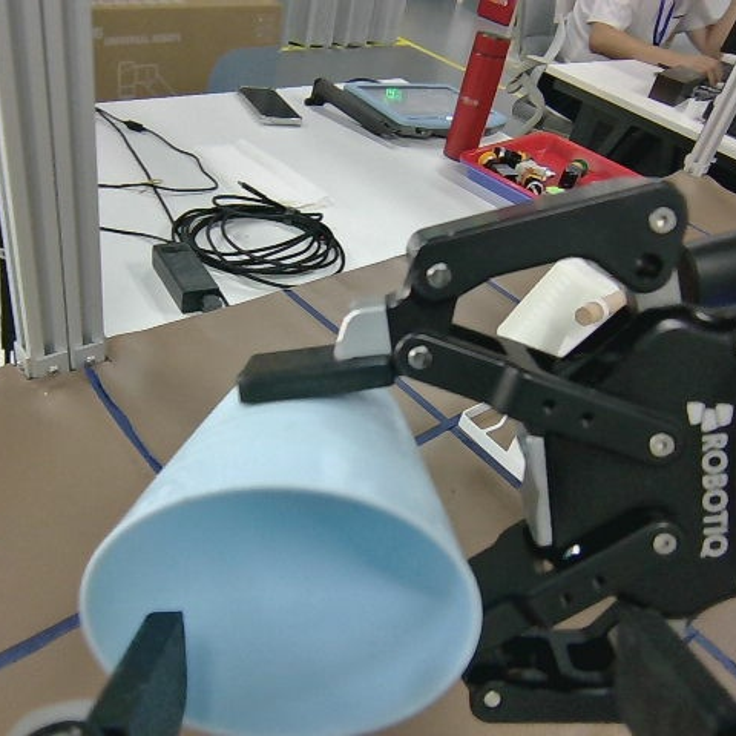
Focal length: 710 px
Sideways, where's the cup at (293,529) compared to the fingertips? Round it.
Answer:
Left by 3cm
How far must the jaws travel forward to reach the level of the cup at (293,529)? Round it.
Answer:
1cm
